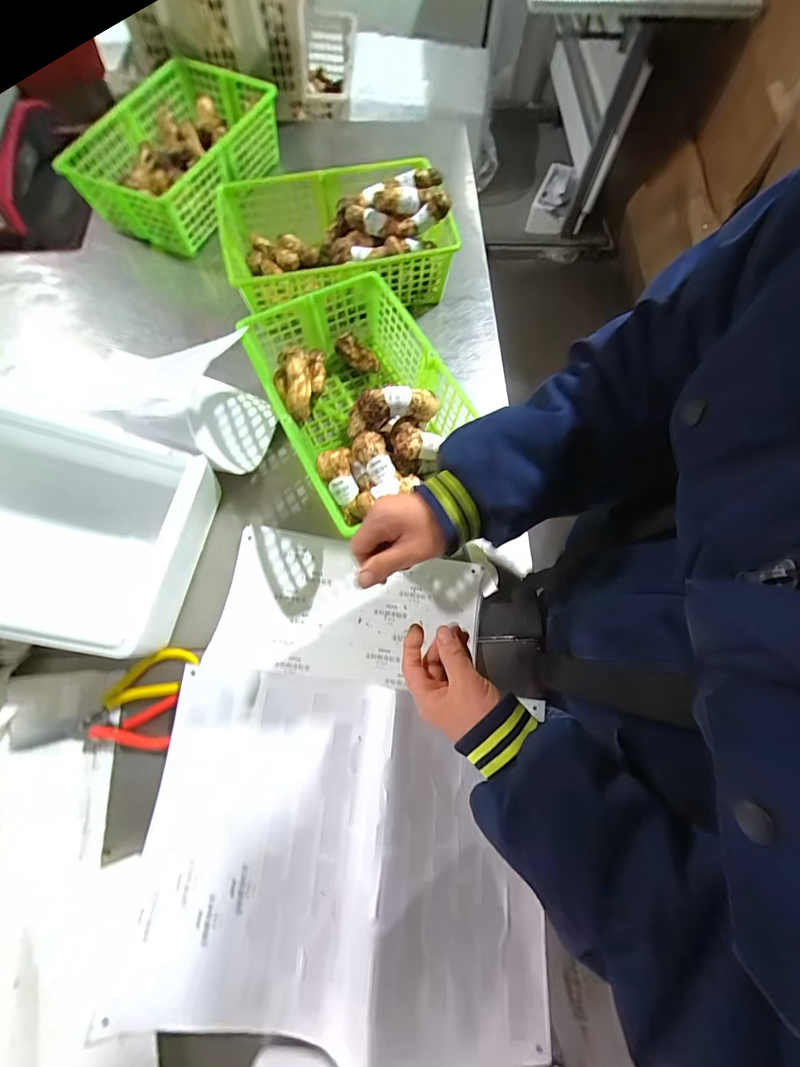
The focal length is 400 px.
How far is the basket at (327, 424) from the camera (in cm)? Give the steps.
Opposite edges: (238, 322), (355, 531)
Real size ≈ 33.0 cm
Size in pixels = √((355 − 238)² + (531 − 322)²) = 240 px
Distance from the camera = focal length × real size ÷ size in pixels = 400 × 33.0 ÷ 240 = 55.0 cm
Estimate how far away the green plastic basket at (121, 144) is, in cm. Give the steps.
Opposite edges: (116, 230), (265, 81)
Real size ≈ 36.8 cm
Size in pixels = √((265 − 116)² + (230 − 81)²) = 211 px
Distance from the camera = focal length × real size ÷ size in pixels = 400 × 36.8 ÷ 211 = 69.8 cm
